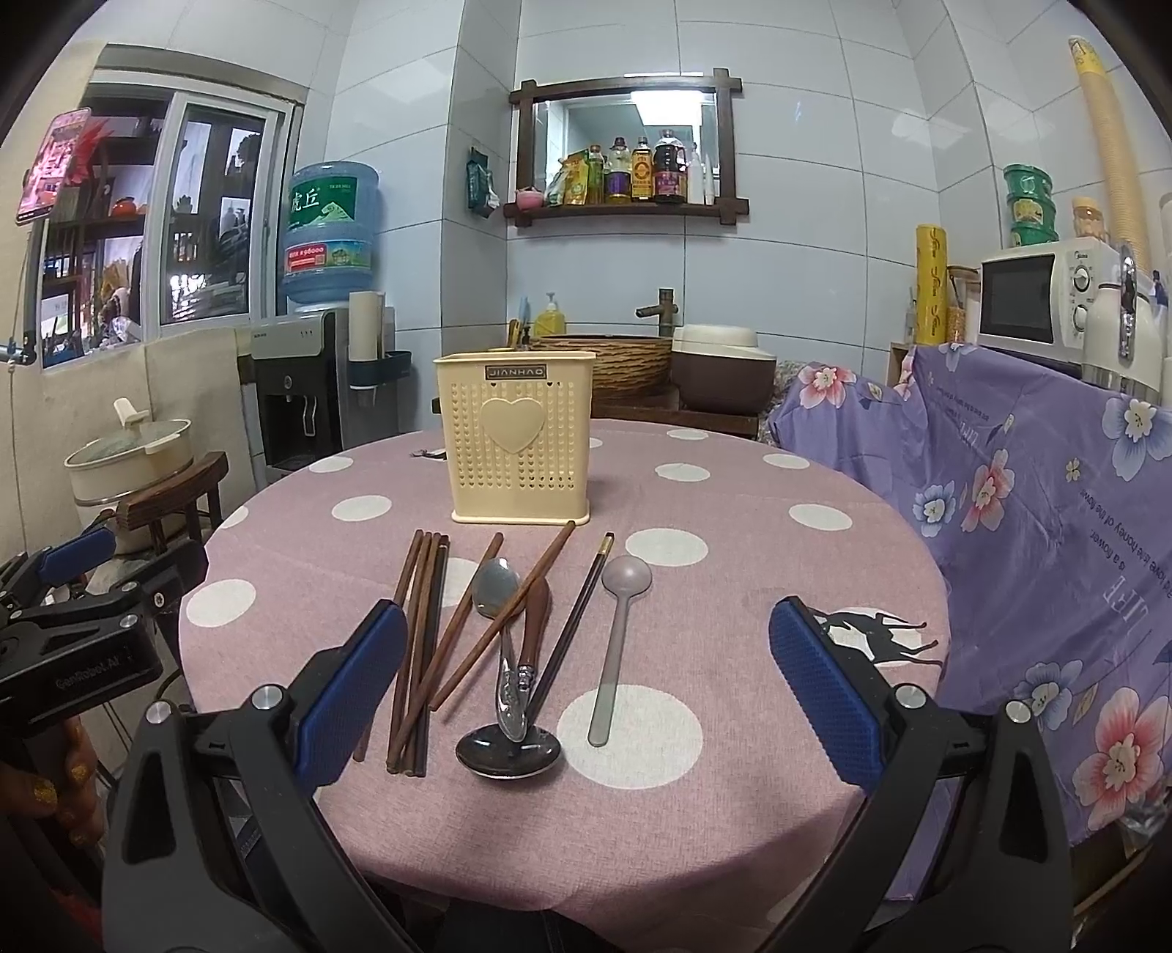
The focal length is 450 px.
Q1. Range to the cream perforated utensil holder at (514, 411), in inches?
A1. The cream perforated utensil holder at (514, 411) sits about 15.2 inches away.

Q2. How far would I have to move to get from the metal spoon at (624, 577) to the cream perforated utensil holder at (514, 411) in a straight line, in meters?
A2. Looks like 0.171 meters.

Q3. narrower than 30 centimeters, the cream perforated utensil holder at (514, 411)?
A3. Yes.

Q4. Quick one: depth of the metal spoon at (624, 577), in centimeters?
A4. About 31.6 centimeters from the camera.

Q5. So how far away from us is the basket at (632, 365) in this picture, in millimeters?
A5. Roughly 1026 millimeters.

